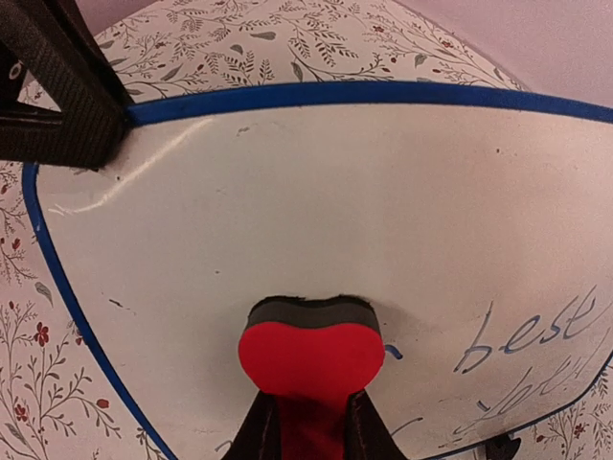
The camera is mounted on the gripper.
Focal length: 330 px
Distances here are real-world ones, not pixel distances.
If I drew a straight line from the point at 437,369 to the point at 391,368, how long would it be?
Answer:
In the real scene, the point at 437,369 and the point at 391,368 are separated by 0.022 meters, point to point.
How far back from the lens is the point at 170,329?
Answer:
The camera depth at the point at 170,329 is 0.095 meters.
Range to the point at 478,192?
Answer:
Measured from the camera, the point at 478,192 is 0.084 meters away.
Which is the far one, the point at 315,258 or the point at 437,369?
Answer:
Of the point at 315,258 and the point at 437,369, the camera is farther from the point at 437,369.
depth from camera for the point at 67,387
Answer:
Relative to the camera, the point at 67,387 sits at a depth of 0.186 meters.
